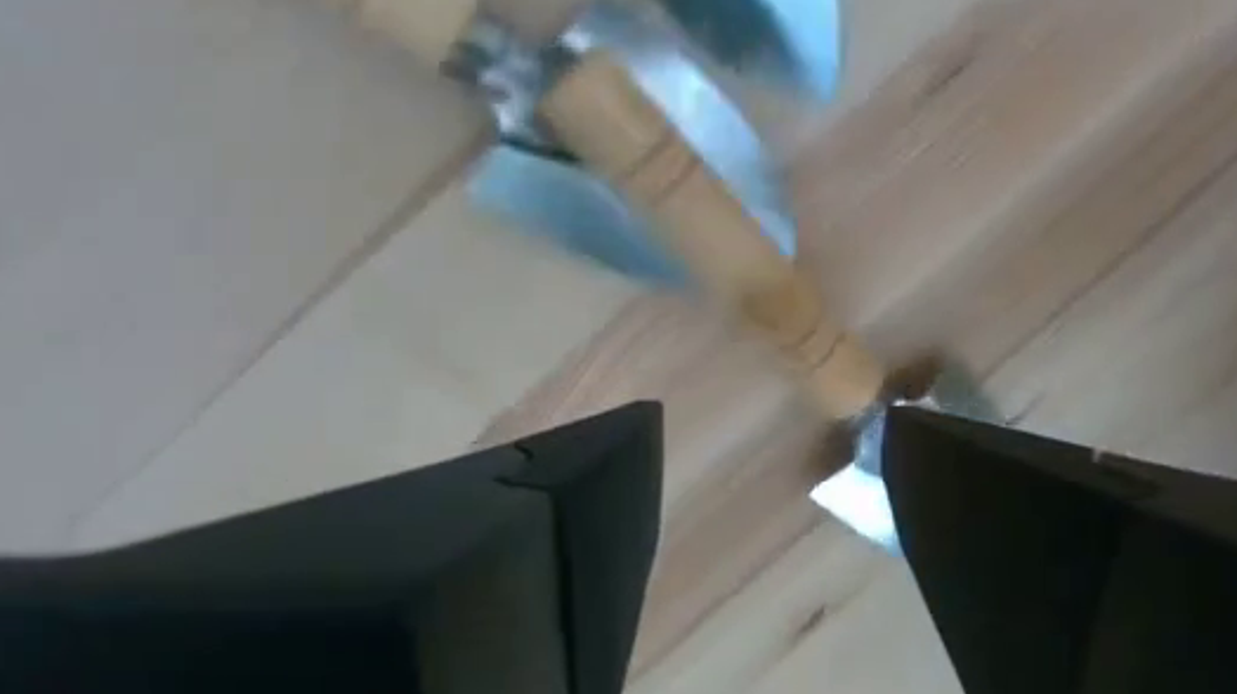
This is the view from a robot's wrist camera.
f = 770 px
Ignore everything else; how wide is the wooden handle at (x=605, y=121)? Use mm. 15
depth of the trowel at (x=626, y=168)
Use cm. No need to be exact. 14
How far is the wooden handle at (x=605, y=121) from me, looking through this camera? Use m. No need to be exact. 0.14
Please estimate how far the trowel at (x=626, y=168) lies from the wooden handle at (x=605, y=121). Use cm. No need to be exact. 1
